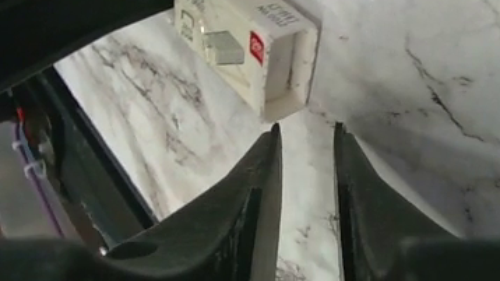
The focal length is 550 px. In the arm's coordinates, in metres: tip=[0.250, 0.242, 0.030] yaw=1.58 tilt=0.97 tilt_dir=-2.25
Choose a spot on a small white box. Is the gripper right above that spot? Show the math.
Small white box: at (247, 32)
Going straight down, the gripper lands at: (352, 126)
Offset right in the picture ~ -0.024 m
Offset up in the picture ~ 0.027 m
Picture right, in the arm's axes = (cos(yaw), sin(yaw)) = (cos(1.58), sin(1.58)) = (-0.009, 1.000)
Picture up, in the arm's axes = (-sin(yaw), cos(yaw)) = (-1.000, -0.009)
Move = offset right * picture right + offset up * picture up = -0.024 * (-0.009, 1.000) + 0.027 * (-1.000, -0.009) = (-0.027, -0.024) m
Goal = tip + move = (0.250, 0.242) + (-0.027, -0.024) = (0.223, 0.218) m
Distance to move = sqrt((-0.027)**2 + (-0.024)**2) = 0.036 m
Lined up (within 0.02 m)? 0.036 >= 0.02, so no
